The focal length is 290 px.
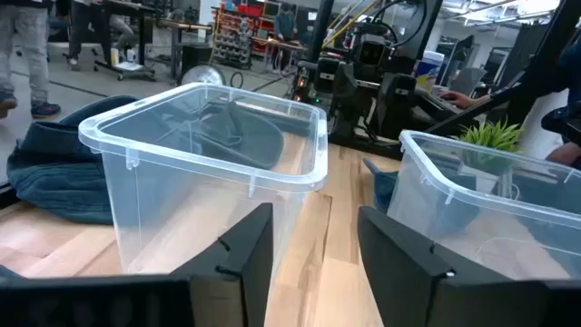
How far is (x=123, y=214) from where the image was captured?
24.7cm

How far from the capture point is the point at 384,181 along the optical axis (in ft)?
1.650

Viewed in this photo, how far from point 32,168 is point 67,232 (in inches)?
3.94

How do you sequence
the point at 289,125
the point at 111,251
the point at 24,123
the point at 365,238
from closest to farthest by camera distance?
the point at 365,238 < the point at 111,251 < the point at 289,125 < the point at 24,123

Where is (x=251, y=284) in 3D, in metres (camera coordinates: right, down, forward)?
(-0.010, 0.028, 0.070)

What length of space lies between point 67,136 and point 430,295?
1.428ft

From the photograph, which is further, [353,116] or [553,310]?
[353,116]

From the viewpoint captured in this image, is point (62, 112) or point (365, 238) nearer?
point (365, 238)

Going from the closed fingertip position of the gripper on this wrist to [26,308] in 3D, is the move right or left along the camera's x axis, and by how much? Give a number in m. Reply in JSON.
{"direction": "left", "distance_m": 0.043}

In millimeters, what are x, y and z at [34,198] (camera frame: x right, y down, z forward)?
(-285, 35, 319)

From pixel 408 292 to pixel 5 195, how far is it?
426mm

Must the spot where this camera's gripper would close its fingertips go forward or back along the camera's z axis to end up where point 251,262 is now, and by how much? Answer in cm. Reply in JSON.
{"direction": "back", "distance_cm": 4.1}

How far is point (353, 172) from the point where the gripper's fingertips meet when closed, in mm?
450

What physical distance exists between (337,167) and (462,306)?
0.499m

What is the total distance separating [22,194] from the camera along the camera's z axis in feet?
1.046

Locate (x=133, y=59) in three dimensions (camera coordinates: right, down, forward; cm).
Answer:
(-201.5, -135.1, 368.9)

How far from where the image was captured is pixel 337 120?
2.224 feet

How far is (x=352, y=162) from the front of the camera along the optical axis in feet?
1.941

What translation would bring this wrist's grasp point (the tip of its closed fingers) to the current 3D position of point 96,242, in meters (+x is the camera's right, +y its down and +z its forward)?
(-0.215, 0.060, 0.193)

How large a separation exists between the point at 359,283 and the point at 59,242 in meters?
0.304

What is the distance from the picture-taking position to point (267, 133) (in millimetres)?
444

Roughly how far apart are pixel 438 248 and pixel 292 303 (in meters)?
0.228

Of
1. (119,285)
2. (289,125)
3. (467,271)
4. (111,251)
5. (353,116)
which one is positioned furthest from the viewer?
(353,116)

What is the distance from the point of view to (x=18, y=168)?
34.5 cm

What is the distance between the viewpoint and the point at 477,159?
0.375m

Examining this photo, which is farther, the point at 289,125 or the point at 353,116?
the point at 353,116

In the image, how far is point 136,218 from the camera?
0.814 feet
